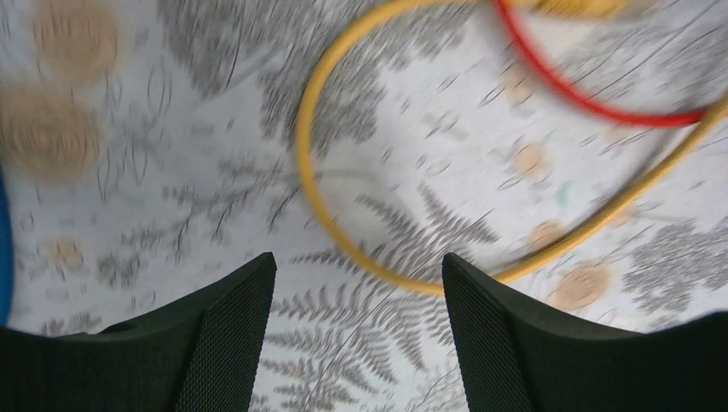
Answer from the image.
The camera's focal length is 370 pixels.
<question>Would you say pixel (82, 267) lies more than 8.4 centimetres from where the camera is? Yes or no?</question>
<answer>yes</answer>
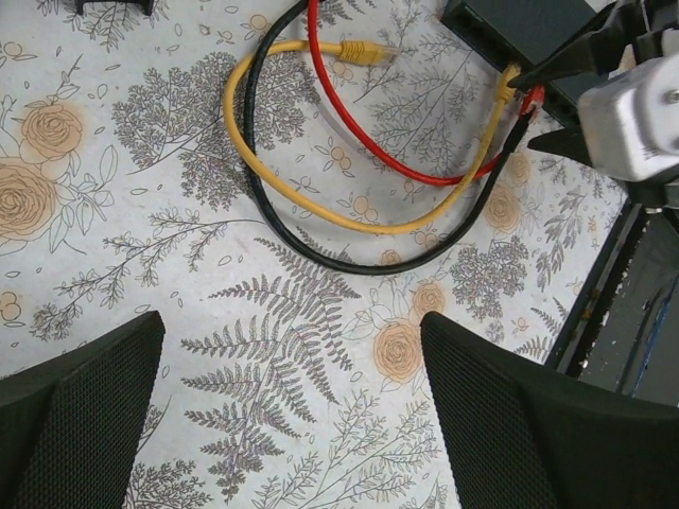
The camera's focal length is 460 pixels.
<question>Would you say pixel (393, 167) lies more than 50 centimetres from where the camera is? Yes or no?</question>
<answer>no</answer>
